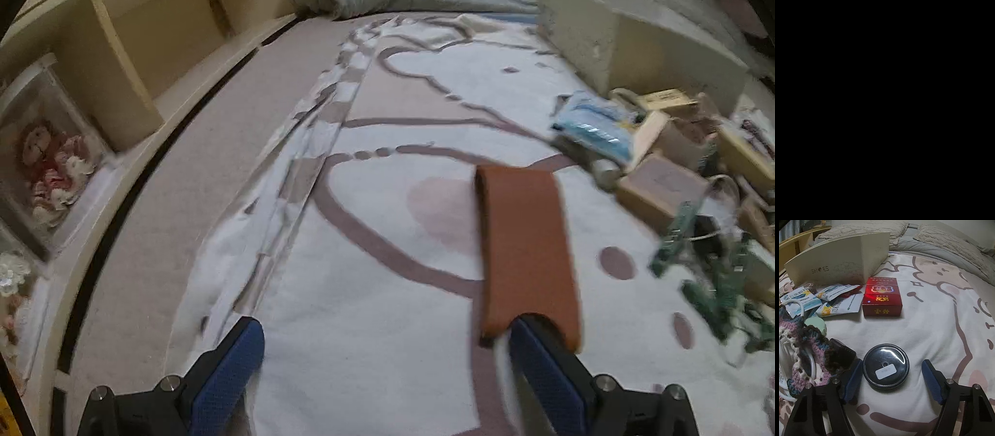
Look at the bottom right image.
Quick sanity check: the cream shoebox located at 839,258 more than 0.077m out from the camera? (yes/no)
yes
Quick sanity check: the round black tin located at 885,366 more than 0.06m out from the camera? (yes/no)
yes
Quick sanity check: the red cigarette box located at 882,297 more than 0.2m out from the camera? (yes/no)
no
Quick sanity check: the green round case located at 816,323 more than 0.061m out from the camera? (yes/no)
yes
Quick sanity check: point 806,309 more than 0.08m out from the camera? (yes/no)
yes
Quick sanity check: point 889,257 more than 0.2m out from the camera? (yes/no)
yes
